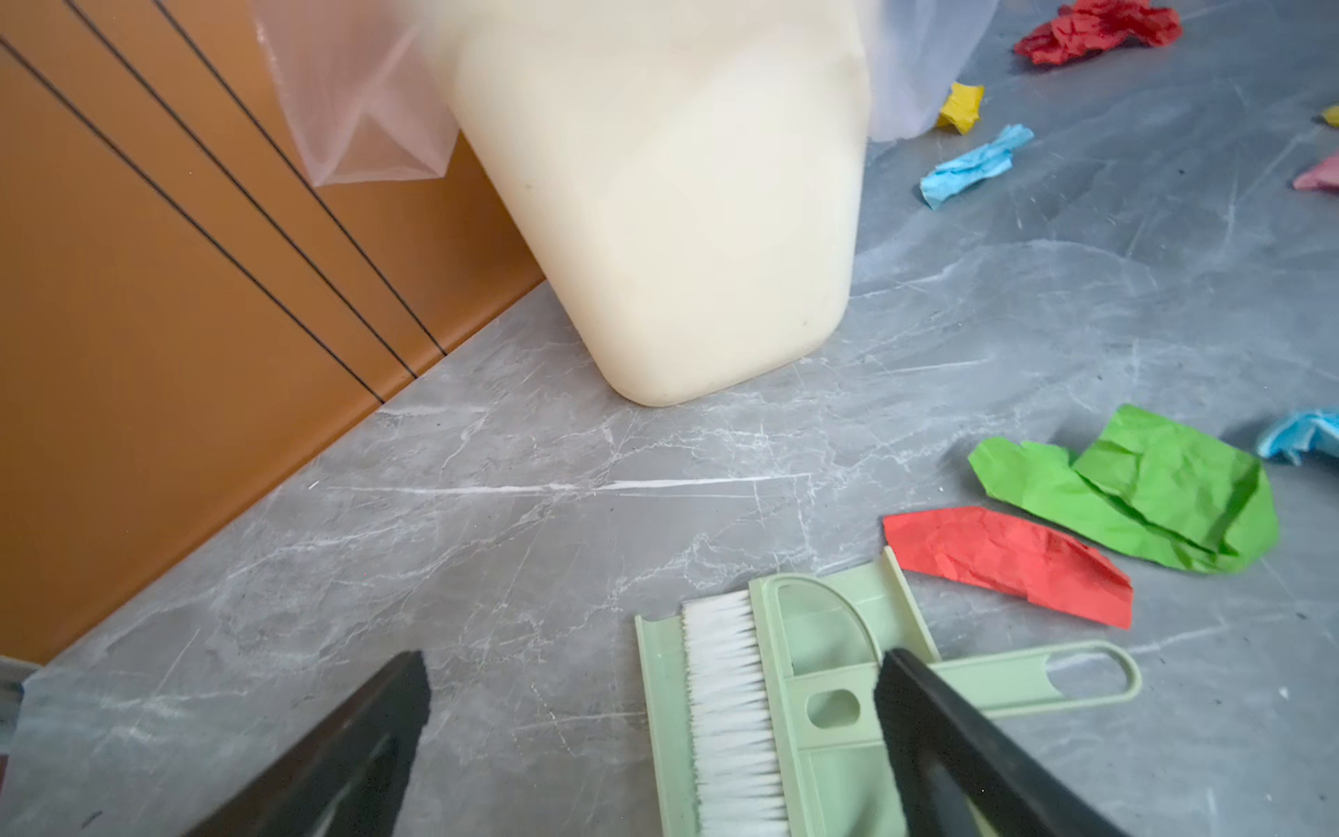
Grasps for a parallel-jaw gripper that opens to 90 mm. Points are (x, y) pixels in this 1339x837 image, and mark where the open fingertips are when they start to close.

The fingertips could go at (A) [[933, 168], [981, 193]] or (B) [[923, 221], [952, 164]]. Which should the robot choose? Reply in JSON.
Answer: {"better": "A", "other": "slips"}

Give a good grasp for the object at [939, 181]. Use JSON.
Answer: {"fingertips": [[911, 171], [969, 215]]}

